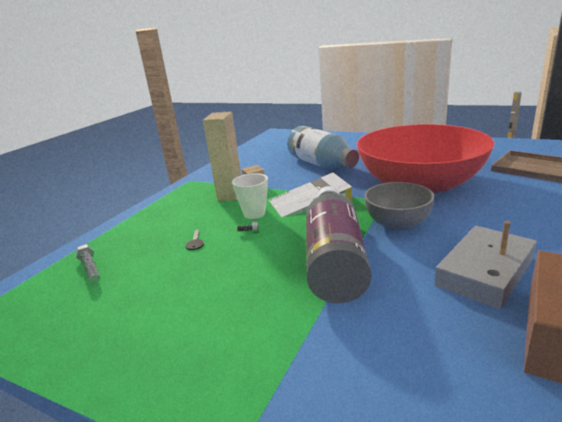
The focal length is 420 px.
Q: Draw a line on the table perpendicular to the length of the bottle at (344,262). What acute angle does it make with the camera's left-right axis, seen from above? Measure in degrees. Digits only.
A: 6
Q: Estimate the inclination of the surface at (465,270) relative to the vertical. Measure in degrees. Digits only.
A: 90
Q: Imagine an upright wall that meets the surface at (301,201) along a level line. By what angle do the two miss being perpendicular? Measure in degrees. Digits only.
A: 12
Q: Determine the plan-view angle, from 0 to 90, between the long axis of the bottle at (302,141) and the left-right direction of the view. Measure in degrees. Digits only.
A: 57
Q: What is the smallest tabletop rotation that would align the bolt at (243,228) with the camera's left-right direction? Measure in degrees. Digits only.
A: 1
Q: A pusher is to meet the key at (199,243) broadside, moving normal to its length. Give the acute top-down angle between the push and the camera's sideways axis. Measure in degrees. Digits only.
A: 11
